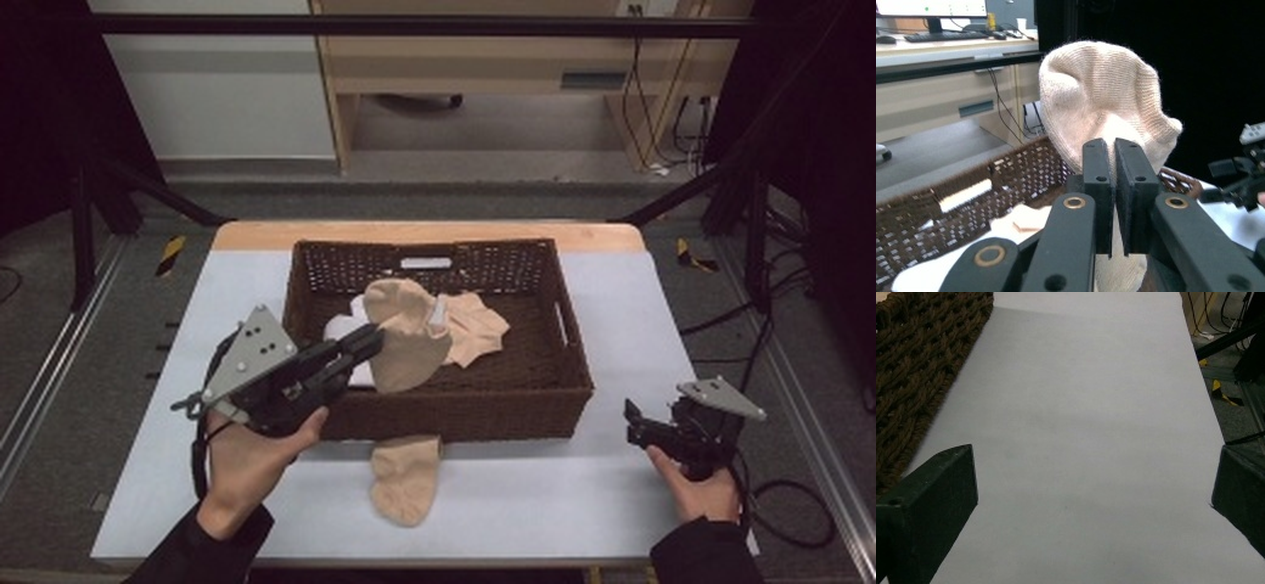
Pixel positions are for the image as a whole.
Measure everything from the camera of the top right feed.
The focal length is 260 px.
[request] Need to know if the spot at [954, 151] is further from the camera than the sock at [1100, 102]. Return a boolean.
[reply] true
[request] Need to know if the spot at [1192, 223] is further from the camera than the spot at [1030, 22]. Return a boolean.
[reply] false
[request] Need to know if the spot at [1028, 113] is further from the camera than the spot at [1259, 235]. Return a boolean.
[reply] true
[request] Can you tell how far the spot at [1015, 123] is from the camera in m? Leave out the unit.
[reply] 1.89
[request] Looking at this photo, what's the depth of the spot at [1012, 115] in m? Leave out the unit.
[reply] 1.85
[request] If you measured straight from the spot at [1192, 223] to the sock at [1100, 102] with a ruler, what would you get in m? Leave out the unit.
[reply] 0.08
